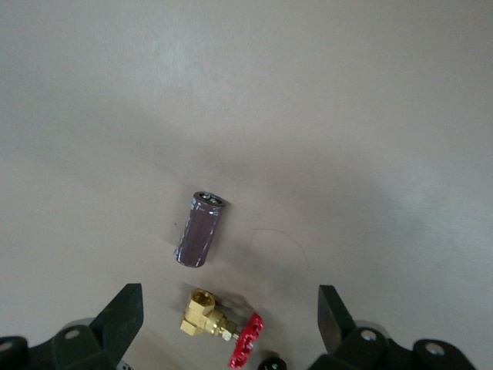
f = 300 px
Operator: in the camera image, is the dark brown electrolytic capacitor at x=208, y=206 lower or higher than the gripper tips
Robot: In the camera image, the dark brown electrolytic capacitor at x=208, y=206 appears higher than the gripper tips.
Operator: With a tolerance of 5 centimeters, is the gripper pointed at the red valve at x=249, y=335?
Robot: No.
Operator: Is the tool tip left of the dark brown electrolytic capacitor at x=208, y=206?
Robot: No.
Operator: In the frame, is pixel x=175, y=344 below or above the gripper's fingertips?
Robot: Pixel x=175, y=344 appears below the gripper's fingertips in the frame.
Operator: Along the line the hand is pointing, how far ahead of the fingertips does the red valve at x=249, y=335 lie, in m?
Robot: Something like 0.085 meters.
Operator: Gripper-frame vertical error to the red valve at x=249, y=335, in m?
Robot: You'd move 0.072 meters down.
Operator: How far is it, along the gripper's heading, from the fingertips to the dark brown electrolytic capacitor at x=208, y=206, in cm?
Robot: Approx. 8.9 centimeters.
